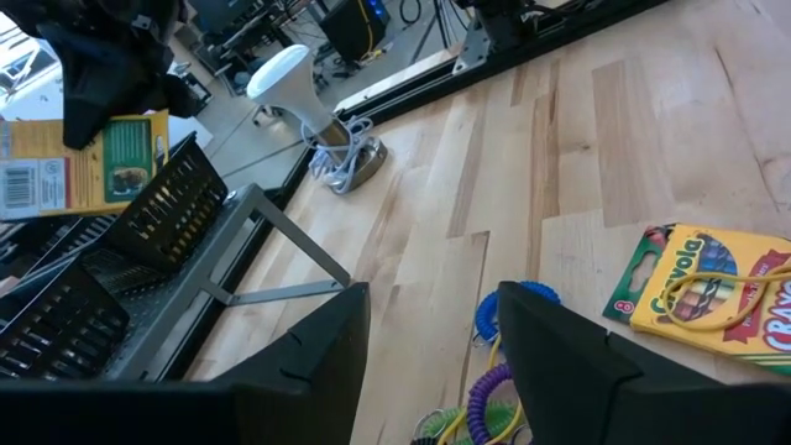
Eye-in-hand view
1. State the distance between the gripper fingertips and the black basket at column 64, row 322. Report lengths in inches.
That's about 9.3 inches.
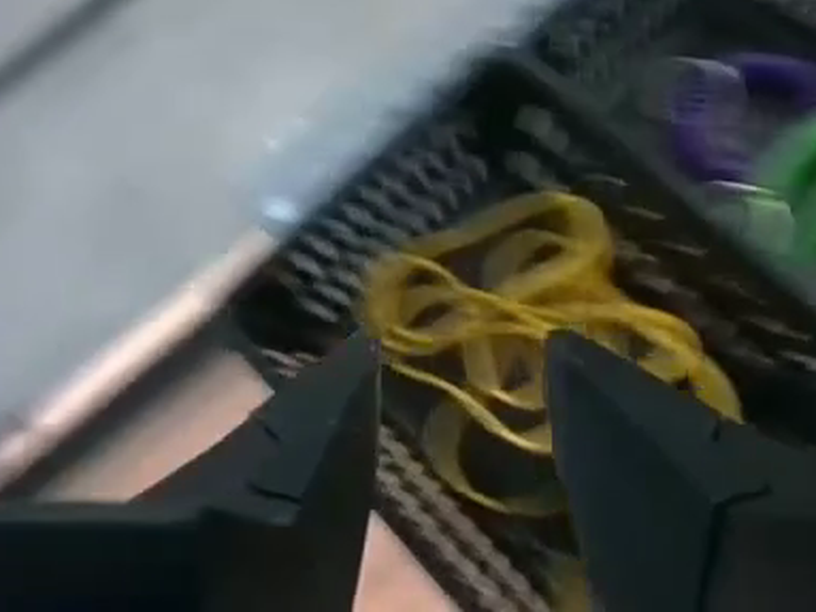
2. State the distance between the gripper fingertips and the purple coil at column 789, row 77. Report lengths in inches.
That's about 7.1 inches.
